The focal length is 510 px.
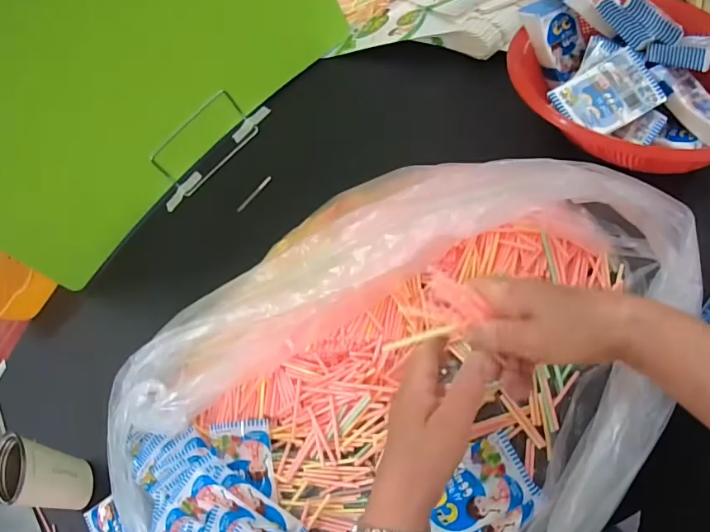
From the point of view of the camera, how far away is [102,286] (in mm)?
725

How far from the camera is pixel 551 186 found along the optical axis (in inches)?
14.04

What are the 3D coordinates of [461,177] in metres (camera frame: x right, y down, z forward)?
(0.082, -0.071, 0.389)

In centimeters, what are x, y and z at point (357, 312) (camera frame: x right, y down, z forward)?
(0.2, 4.4, 48.0)

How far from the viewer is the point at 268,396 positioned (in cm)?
49.7

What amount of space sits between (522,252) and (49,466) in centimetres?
58.1

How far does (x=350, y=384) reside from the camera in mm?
462

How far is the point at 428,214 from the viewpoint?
397 mm

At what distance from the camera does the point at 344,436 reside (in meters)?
0.46

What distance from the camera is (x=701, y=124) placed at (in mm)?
408

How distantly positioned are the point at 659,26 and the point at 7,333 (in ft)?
3.58

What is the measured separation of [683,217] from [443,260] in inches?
9.45

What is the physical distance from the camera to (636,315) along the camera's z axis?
0.27 meters

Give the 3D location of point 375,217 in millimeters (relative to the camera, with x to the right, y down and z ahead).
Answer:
(16, -41, 420)

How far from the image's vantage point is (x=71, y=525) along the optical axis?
0.54 meters
